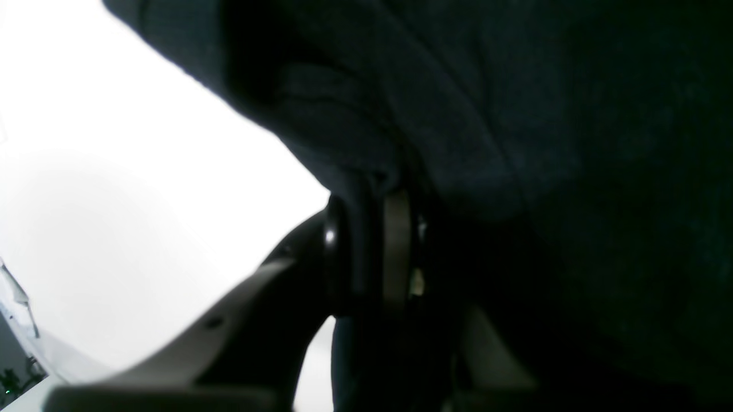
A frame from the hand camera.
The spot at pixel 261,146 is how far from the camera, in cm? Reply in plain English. Approximately 13.8 centimeters.
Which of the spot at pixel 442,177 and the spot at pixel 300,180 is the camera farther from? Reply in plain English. The spot at pixel 300,180 is further.
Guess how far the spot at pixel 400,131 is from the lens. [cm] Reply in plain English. I'd say 11.0 centimeters.
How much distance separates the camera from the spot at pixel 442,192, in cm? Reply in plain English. Somewhere near 11.2 centimeters.
